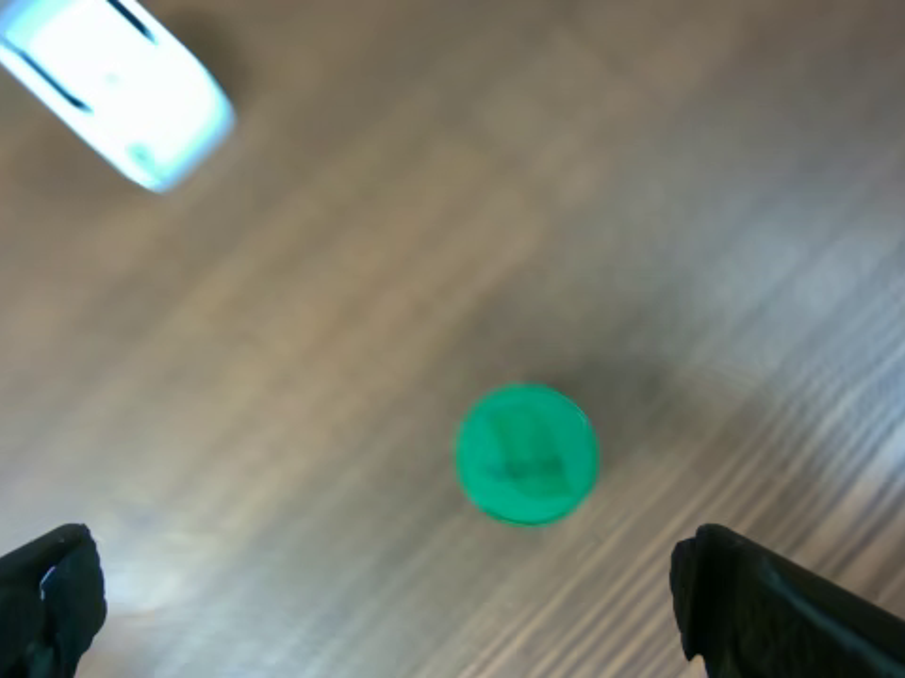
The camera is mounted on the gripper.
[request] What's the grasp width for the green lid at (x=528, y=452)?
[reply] 56 millimeters
